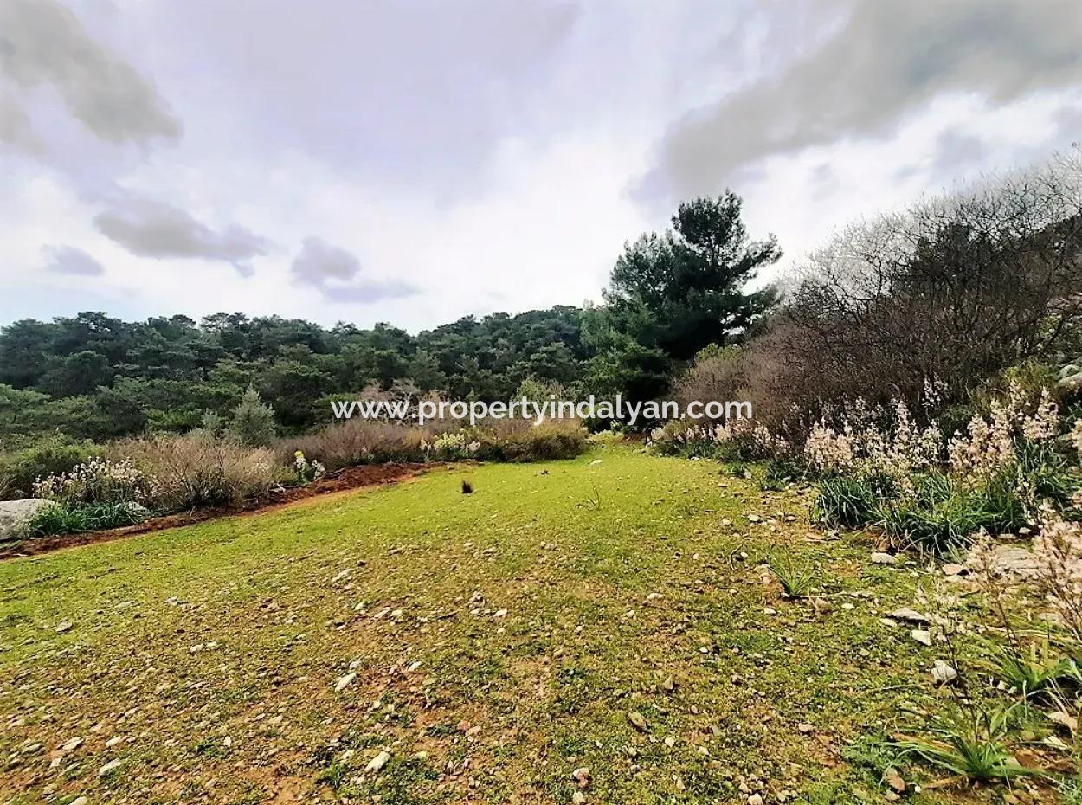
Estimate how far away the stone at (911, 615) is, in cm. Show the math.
Opposite edges: (890, 612), (930, 624)
True span ≈ 15.8 cm
Apparent span = √((930 − 890)² + (624 − 612)²) = 42 px
Focal length ≈ 430 px
Depth = focal length × true span / apparent span = 430 × 15.8 / 42 = 161.8 cm
